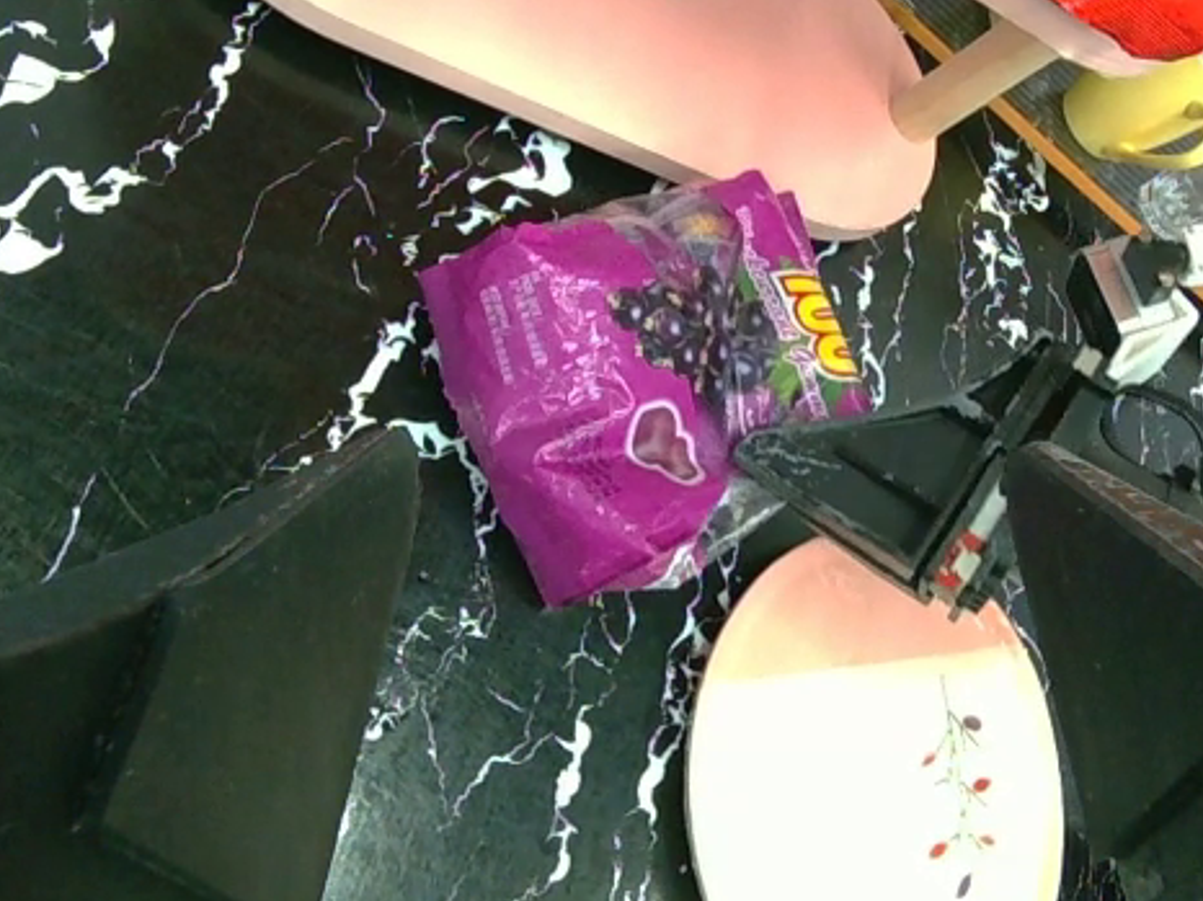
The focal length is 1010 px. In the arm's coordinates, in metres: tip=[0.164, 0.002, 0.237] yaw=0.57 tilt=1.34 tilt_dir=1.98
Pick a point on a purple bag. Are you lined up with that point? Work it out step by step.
Purple bag: pixel (638, 383)
Spot straight below the gripper: (322, 625)
Offset right in the picture ≈ 0.074 m
Offset up in the picture ≈ 0.078 m
Picture right, in the arm's axes = (cos(yaw), sin(yaw)) = (cos(0.57), sin(0.57)) = (0.842, 0.540)
Picture up, in the arm's axes = (-sin(yaw), cos(yaw)) = (-0.540, 0.842)
Move = offset right × picture right + offset up × picture up = 0.074 × (0.842, 0.540) + 0.078 × (-0.540, 0.842) = (0.020, 0.106) m
New position = tip + move = (0.164, 0.002) + (0.020, 0.106) = (0.184, 0.108) m
Distance to move = √(0.020² + 0.106²) = 0.108 m
Lined up (within 0.02 m)? 0.108 ≥ 0.02, so no
